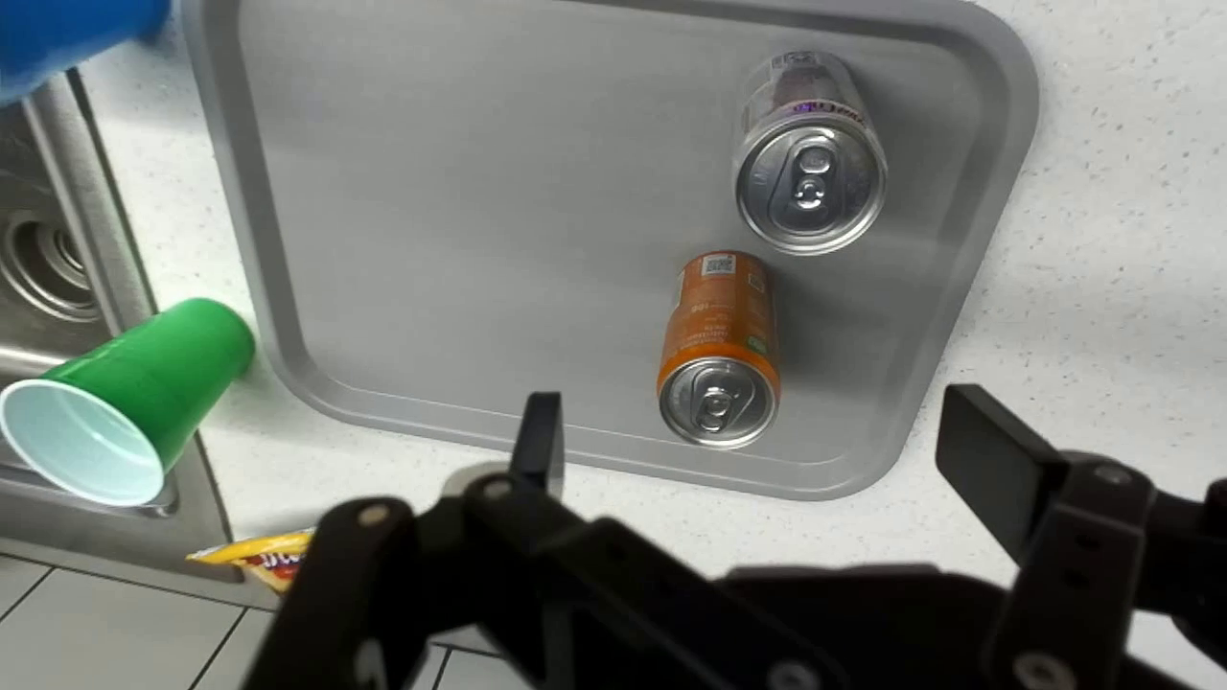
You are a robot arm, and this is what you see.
### Drag the silver can at <811, 158> horizontally toward the nearest side edge of the frame. Which of its sides is at the back, left or right?
a. left
b. right
a

### Viewed in portrait after a clockwise quarter-turn, does the silver can at <811, 158> lie toward the bottom or top?
a. bottom
b. top
a

### A tray lid slides in from the camera's right side. Which is hidden last: the square code at <718, 264> or the packet at <264, 555>?
a. the packet
b. the square code
a

### If someone named the wrong side of the packet at <264, 555> for the orange can at <719, 336> from the camera's view, which side would a correction say: left or right?
a. left
b. right
b

